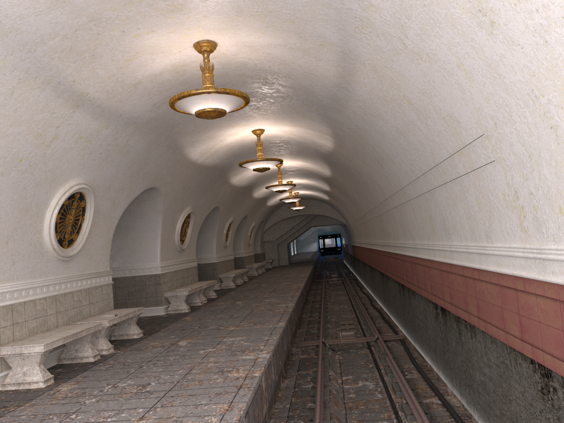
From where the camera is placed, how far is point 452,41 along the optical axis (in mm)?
3651

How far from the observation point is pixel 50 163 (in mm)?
6504

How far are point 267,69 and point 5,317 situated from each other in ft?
15.6

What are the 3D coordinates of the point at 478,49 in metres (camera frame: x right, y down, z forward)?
(1.37, -1.13, 3.41)

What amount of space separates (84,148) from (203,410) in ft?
14.2

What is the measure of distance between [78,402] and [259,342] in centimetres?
286

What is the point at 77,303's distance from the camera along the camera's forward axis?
7741mm

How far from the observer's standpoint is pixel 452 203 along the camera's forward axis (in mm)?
5778

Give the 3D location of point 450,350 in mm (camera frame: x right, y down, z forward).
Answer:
(2519, 2074, 7313)

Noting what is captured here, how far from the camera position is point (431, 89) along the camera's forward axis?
4618mm

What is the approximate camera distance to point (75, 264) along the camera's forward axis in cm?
776

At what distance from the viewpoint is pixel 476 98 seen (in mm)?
3912

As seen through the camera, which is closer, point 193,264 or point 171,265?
point 171,265

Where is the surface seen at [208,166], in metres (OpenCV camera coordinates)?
(-1.86, -1.14, 12.36)

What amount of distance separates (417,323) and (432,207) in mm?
3924

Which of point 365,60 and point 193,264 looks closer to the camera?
point 365,60

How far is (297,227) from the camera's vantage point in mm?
31686

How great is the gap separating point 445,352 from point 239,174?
9.24 m

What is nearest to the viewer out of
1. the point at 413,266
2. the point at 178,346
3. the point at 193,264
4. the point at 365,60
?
the point at 365,60

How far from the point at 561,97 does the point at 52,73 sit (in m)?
4.93

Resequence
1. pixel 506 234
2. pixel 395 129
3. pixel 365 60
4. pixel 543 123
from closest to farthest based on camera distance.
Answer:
1. pixel 543 123
2. pixel 506 234
3. pixel 365 60
4. pixel 395 129

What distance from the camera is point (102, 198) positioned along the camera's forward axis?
27.2ft

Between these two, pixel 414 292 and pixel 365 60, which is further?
pixel 414 292
